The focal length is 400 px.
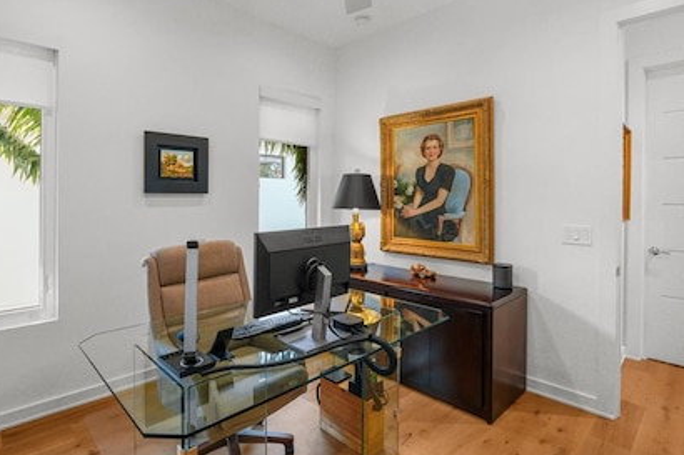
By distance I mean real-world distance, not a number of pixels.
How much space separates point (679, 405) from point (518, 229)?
4.70ft

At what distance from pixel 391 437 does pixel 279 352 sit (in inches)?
38.4

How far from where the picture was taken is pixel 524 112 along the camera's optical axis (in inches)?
117

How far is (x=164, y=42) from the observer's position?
2710 mm

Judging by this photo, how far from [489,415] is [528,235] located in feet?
4.05

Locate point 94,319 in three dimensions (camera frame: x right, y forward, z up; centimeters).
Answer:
(-165, 249, -60)

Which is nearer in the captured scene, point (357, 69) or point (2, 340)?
point (2, 340)

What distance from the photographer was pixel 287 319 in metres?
2.00

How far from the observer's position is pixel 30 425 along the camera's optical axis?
7.27 feet

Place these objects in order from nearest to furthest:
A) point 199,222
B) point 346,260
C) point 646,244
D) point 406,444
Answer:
point 346,260
point 406,444
point 199,222
point 646,244

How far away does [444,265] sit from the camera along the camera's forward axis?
11.3 ft

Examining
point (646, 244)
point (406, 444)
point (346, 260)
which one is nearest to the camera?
point (346, 260)

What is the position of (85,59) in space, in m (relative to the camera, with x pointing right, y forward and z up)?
(-1.67, 2.33, 1.10)

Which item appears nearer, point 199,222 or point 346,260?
point 346,260

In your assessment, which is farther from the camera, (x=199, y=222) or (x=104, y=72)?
(x=199, y=222)

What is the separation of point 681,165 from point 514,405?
2278 millimetres

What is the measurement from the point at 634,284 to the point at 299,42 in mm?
3581

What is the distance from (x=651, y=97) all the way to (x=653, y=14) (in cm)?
119

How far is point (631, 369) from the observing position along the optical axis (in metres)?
3.47

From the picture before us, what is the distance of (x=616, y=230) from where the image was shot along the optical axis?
2.66m

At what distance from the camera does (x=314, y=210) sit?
4.13 m

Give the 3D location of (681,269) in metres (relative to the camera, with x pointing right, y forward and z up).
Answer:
(2.58, 3.44, -0.29)

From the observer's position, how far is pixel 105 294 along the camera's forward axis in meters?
2.54
